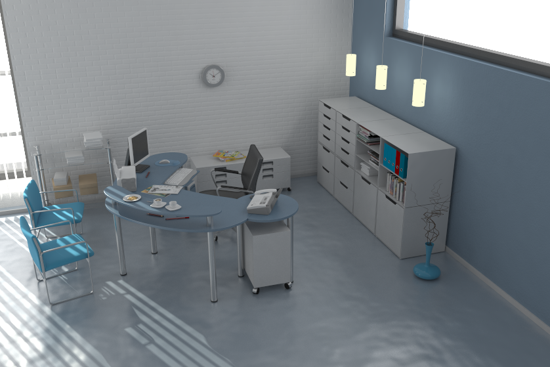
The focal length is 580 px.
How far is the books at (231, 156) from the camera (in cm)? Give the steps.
Endpoints: (214, 155), (244, 156)
Actual size ≈ 37.9 cm
Size in the image = √((244 − 214)² + (156 − 155)²) = 30 px
Distance from the camera = focal length × actual size / size in the image = 580 × 37.9 / 30 = 732.7 cm
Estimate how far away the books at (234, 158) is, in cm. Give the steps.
Endpoints: (221, 160), (245, 155)
Actual size ≈ 31.3 cm
Size in the image = √((245 − 221)² + (160 − 155)²) = 25 px
Distance from the camera = focal length × actual size / size in the image = 580 × 31.3 / 25 = 726.2 cm
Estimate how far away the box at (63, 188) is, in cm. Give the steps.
Endpoints: (68, 175), (72, 197)
Actual size ≈ 25.4 cm
Size in the image = √((72 − 68)² + (197 − 175)²) = 22 px
Distance from the camera = focal length × actual size / size in the image = 580 × 25.4 / 22 = 669.6 cm
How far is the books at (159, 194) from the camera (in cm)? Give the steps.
Endpoints: (144, 189), (169, 194)
Actual size ≈ 25.7 cm
Size in the image = √((169 − 144)² + (194 − 189)²) = 25 px
Distance from the camera = focal length × actual size / size in the image = 580 × 25.7 / 25 = 596.2 cm
